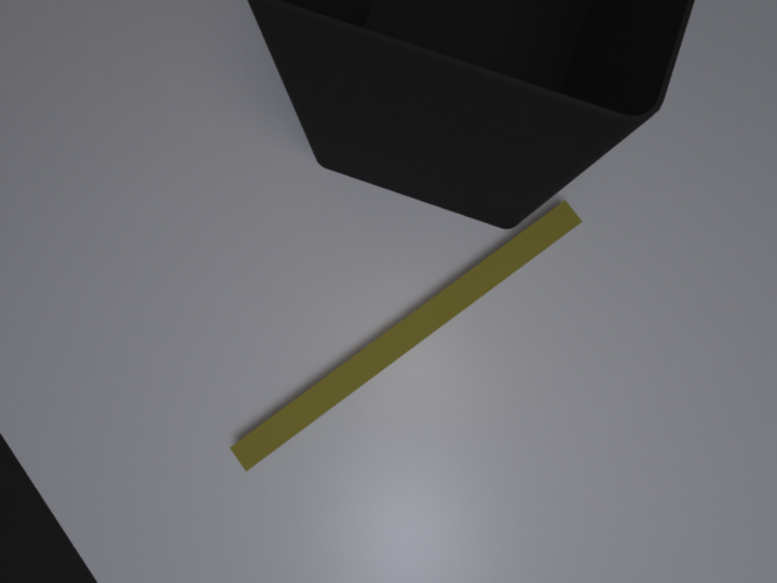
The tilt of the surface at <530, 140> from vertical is 0 degrees.
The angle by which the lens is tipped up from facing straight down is 5 degrees.
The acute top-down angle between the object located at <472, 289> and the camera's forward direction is 54 degrees.
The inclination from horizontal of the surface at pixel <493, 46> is 0 degrees.
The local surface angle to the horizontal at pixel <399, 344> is 0 degrees.
